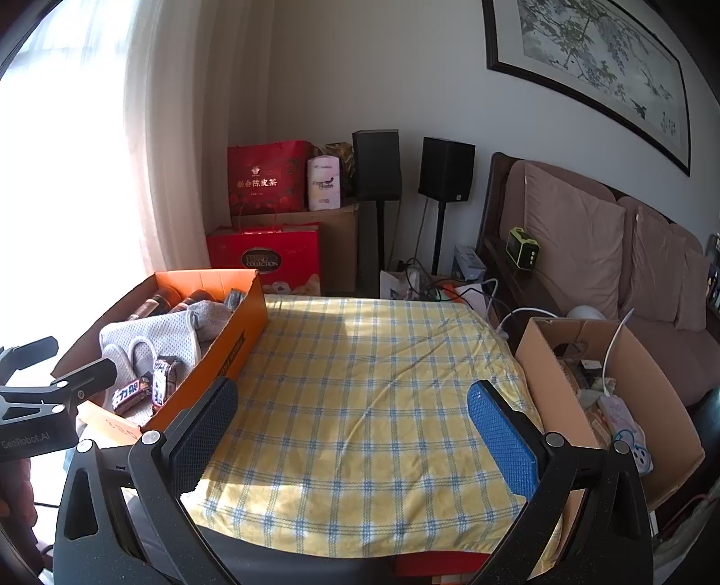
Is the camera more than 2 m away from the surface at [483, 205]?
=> No
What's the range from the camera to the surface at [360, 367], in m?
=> I'd say 0.365 m.
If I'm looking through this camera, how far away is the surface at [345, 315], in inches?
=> Looks like 18.4 in.
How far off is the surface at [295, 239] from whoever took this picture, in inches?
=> The surface at [295, 239] sits about 27.1 in away.
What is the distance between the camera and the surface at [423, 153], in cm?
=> It's 86.1 cm away.
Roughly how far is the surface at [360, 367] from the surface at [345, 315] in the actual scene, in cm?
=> Straight line: 12.3 cm.
